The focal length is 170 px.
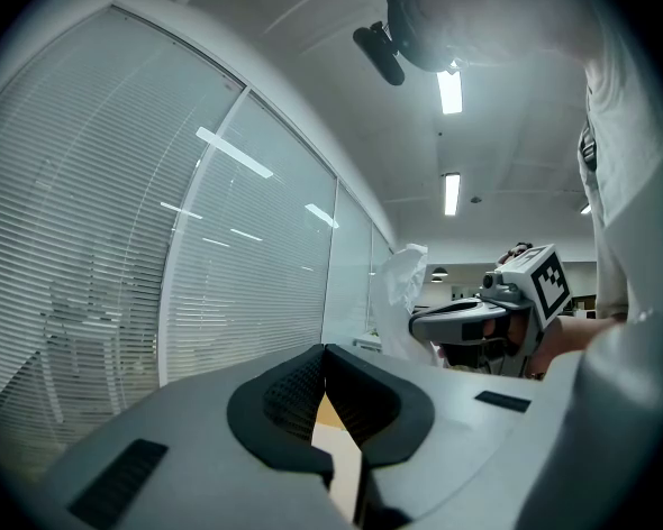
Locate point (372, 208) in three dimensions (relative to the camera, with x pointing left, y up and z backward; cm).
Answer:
(-62.4, 85.7, -246.4)

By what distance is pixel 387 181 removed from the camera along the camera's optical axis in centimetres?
298.8

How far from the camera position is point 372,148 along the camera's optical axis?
2.328 metres

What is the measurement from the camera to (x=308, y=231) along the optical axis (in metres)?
1.250

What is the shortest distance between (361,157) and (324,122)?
0.930 m

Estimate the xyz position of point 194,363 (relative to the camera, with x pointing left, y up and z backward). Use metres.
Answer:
(0.605, -0.445, -0.566)

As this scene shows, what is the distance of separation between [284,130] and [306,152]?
24.8 cm

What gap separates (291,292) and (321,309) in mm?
404

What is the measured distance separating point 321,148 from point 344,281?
51.15 inches

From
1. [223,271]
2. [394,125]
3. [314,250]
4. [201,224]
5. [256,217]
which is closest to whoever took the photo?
[201,224]

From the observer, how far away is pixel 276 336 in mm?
997

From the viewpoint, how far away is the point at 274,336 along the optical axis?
38.54 inches

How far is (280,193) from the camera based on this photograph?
1.008 meters

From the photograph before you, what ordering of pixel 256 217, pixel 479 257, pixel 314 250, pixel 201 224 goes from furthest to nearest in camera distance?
pixel 479 257
pixel 314 250
pixel 256 217
pixel 201 224

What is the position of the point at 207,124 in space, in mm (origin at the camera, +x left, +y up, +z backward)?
(603, 700, -566)

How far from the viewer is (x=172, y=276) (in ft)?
1.703

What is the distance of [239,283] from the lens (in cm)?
79.4

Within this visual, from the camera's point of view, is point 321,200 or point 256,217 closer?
point 256,217

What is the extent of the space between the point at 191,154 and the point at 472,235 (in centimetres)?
501.0

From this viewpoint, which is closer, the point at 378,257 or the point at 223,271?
the point at 223,271

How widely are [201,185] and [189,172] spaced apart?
83 mm

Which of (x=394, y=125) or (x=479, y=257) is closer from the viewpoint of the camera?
(x=394, y=125)

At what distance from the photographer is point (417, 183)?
290.0 centimetres
